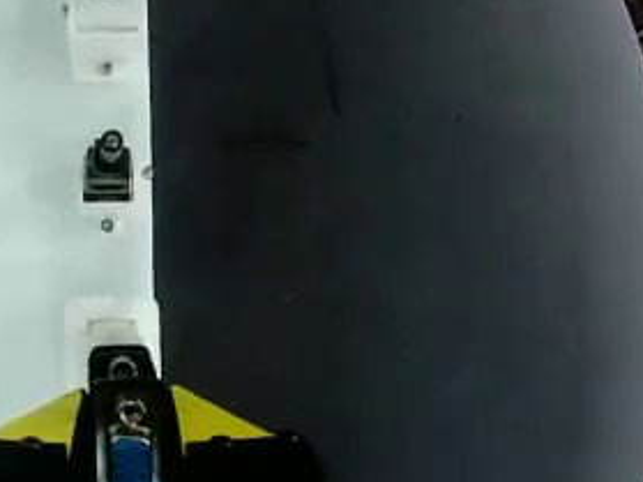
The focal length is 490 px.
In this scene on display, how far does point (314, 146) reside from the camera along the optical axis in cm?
21.3

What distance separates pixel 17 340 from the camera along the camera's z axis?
14.8cm

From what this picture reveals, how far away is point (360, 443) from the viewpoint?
214mm

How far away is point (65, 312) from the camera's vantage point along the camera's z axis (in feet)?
0.51

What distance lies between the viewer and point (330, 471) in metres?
0.21

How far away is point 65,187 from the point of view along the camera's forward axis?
15.9 cm

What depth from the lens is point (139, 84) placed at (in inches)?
6.78

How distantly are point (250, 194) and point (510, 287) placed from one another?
0.516 feet

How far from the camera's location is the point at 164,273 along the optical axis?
0.18 m

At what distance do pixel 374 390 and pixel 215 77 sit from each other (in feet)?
0.51

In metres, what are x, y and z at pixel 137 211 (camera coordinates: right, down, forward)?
(-0.067, -0.011, 0.170)

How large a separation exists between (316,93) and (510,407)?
0.20 m

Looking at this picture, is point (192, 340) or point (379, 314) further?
point (379, 314)

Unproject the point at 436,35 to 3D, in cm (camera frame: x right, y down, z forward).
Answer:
(7.2, -11.0, 25.3)

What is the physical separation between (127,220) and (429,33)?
0.624 ft

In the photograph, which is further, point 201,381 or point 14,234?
point 201,381

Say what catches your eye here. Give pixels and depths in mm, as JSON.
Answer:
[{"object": "blue-faced silver multi-pin plug", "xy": [130, 478], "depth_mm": 92}]

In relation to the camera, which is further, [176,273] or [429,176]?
[429,176]
